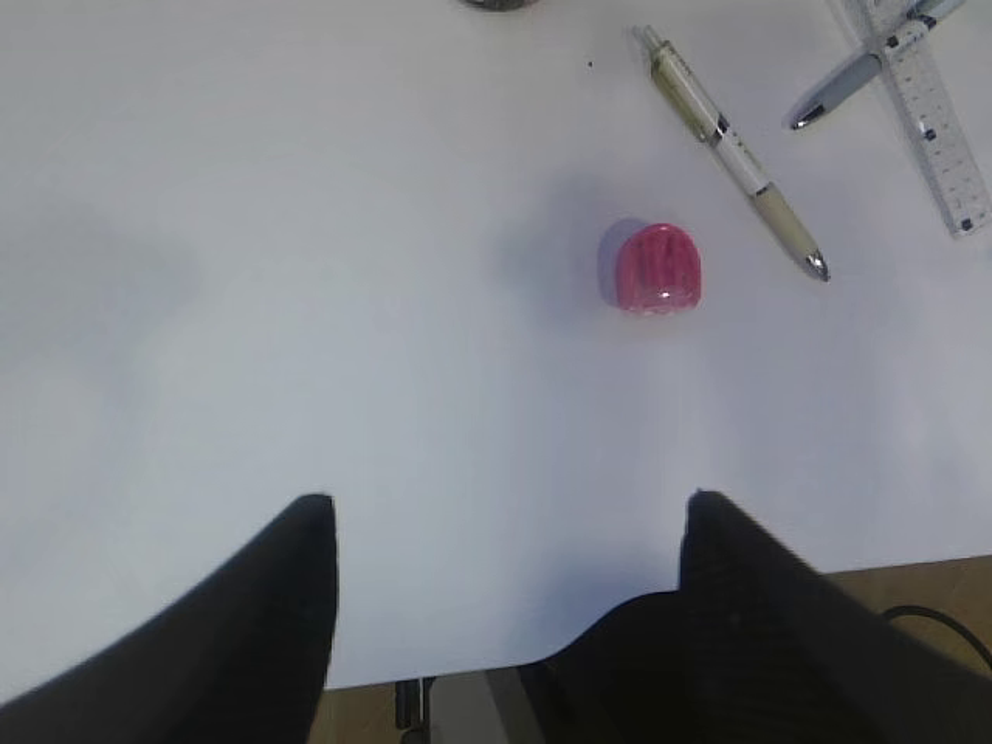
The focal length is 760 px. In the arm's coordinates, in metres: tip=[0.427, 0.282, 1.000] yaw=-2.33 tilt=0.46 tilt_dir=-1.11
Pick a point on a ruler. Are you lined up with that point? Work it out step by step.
Ruler: at (924, 107)
Going straight down, the gripper lands at: (418, 448)
Error right in the picture ≈ 0.251 m
Error up in the picture ≈ 0.171 m
Picture right, in the arm's axes = (cos(yaw), sin(yaw)) = (cos(-2.33), sin(-2.33)) = (-0.688, -0.725)
Picture up, in the arm's axes = (-sin(yaw), cos(yaw)) = (0.725, -0.688)
Move = error right × picture right + error up × picture up = 0.251 × (-0.688, -0.725) + 0.171 × (0.725, -0.688) = (-0.049, -0.300) m
Goal = tip + move = (0.427, 0.282) + (-0.049, -0.300) = (0.378, -0.018) m
Distance to move = √((-0.049)² + (-0.300)²) = 0.304 m
Lined up (within 0.02 m)? 0.304 ≥ 0.02, so no
